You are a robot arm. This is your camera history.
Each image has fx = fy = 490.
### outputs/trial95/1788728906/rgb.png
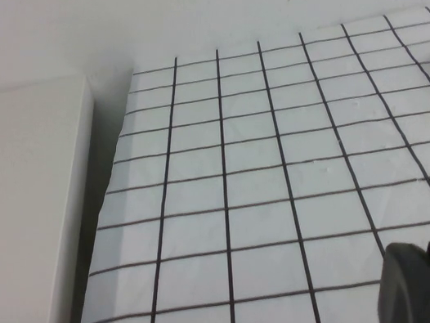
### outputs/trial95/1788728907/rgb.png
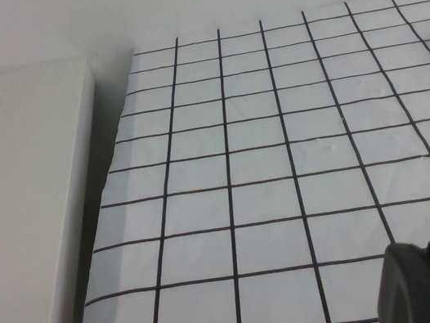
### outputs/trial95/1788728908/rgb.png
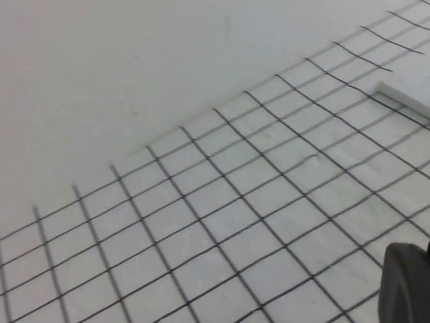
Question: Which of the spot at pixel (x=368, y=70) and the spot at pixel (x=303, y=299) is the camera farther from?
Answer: the spot at pixel (x=368, y=70)

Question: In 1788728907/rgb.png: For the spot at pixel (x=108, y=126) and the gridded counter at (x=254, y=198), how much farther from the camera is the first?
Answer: approx. 28.6cm

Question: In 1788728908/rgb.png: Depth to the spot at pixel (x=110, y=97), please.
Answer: approx. 55.6cm

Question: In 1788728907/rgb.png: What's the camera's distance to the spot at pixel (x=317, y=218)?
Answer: approx. 33.8cm

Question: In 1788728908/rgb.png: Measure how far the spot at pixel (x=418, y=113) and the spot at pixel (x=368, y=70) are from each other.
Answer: approx. 10.7cm

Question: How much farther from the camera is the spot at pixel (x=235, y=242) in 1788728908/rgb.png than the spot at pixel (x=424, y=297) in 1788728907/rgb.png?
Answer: 38.3cm

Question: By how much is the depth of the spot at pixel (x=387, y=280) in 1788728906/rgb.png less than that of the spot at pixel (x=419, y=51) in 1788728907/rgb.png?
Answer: 35.9cm

